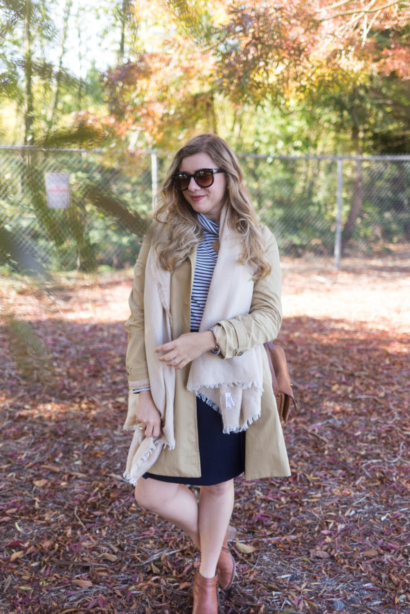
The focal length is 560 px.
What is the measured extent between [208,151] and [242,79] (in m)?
1.63

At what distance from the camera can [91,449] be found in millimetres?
3370

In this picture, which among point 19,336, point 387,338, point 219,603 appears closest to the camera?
point 19,336

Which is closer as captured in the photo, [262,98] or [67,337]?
[262,98]

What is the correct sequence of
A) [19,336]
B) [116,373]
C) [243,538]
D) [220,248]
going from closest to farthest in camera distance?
1. [19,336]
2. [220,248]
3. [243,538]
4. [116,373]

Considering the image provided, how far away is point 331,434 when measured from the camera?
11.5 feet

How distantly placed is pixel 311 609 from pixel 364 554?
43 cm

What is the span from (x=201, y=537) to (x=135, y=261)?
1.33 meters

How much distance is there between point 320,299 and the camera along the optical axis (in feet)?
23.7

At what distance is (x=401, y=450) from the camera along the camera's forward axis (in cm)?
327

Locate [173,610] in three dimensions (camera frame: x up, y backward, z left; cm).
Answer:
(-110, -205, 11)

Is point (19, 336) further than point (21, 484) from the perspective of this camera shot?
No

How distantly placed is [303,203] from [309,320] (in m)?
4.12

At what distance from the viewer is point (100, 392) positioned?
168 inches

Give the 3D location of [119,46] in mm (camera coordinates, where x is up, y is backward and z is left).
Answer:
(334, -706, 109)

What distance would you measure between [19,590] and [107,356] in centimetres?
303

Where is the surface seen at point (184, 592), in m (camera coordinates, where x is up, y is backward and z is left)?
(-1.09, -2.15, 0.08)

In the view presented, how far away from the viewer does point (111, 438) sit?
3.50 meters

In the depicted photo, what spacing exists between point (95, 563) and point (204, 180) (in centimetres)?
164

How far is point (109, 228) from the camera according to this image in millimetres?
738

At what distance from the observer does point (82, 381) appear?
14.6 ft

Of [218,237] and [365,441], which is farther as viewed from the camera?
[365,441]

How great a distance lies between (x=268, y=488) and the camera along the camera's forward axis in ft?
9.62
